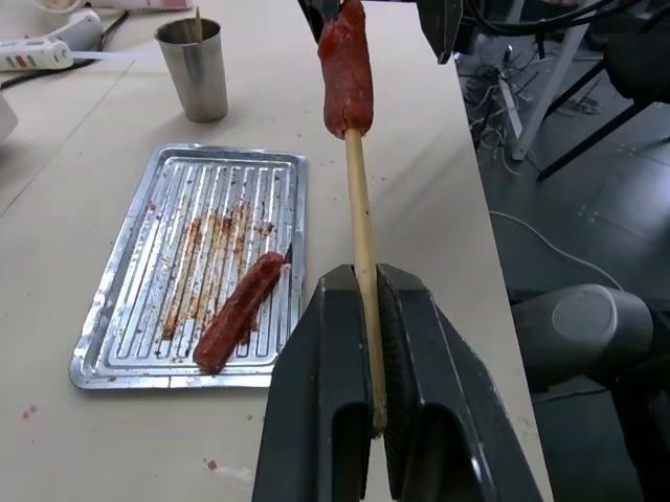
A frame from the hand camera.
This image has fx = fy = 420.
What's the depth of point 395,460 in this frame?
Options: 2.6 inches | 1.6 inches
2.6 inches
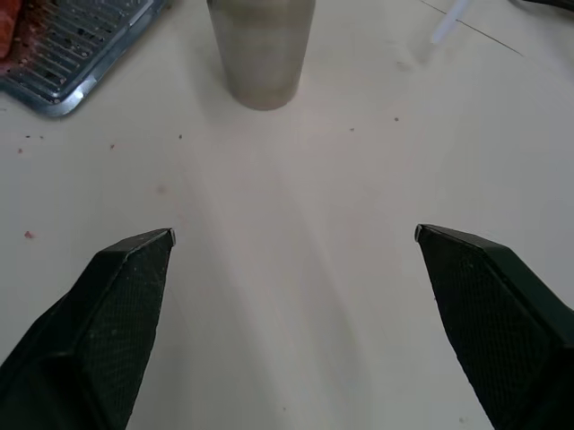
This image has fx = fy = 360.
What's the depth of point 474,293 in this frame?
Options: 6.4 inches | 2.9 inches
2.9 inches
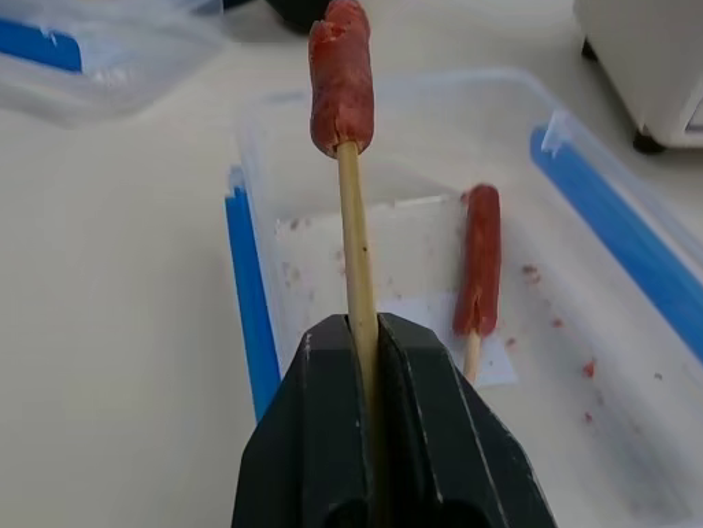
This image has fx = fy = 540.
What's the depth of point 478,220 in this frame?
Options: 10.2 inches | 17.9 inches
10.2 inches
